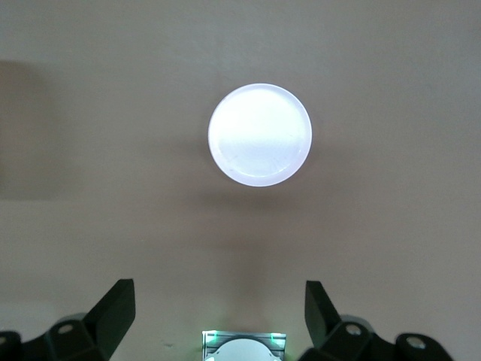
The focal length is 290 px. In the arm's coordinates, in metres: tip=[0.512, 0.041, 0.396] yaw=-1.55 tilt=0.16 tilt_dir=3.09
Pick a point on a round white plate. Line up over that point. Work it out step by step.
Round white plate: pixel (259, 127)
Where the gripper would land: (236, 156)
Offset right in the picture ~ 0.043 m
Offset up in the picture ~ 0.051 m
Picture right, in the arm's axes = (cos(yaw), sin(yaw)) = (cos(-1.55), sin(-1.55)) = (0.021, -1.000)
Picture up, in the arm's axes = (-sin(yaw), cos(yaw)) = (1.000, 0.021)
Move = offset right * picture right + offset up * picture up = 0.043 * (0.021, -1.000) + 0.051 * (1.000, 0.021) = (0.052, -0.042) m
Goal = tip + move = (0.512, 0.041) + (0.052, -0.042) = (0.564, -0.001) m
Distance to move = sqrt(0.052**2 + (-0.042)**2) = 0.067 m
Lined up before the move (within 0.02 m)? 0.067 >= 0.02, so no
